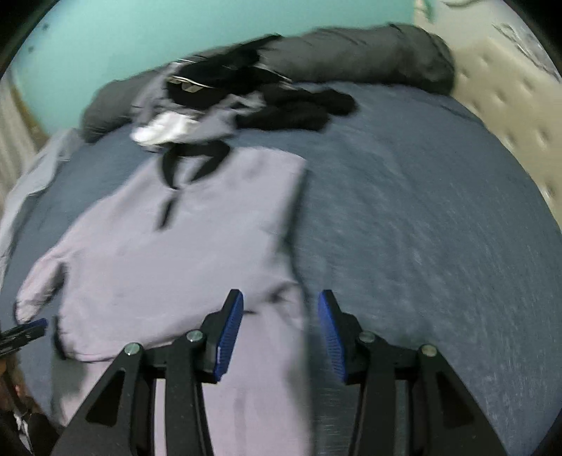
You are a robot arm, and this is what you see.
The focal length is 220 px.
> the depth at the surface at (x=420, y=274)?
22.3 cm
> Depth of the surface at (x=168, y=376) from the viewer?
5.5 cm
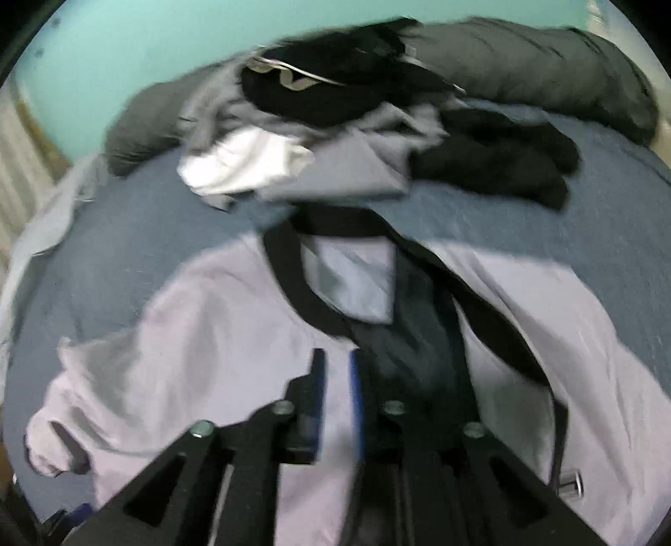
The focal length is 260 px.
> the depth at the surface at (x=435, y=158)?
26.5 cm
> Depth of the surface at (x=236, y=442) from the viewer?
6.3 cm
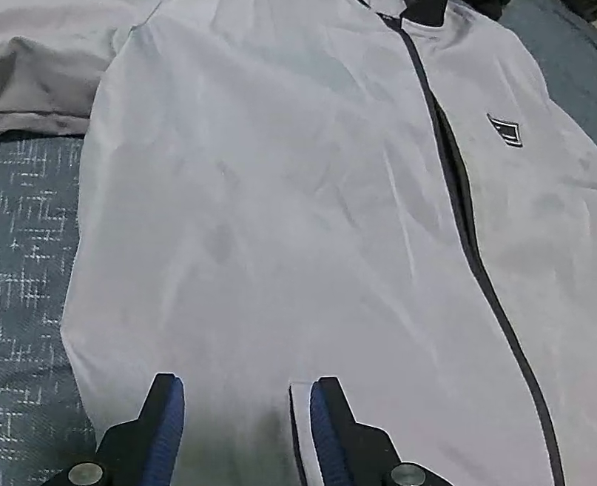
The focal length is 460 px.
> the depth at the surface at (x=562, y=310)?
28.2 cm
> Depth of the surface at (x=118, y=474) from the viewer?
7.3 cm
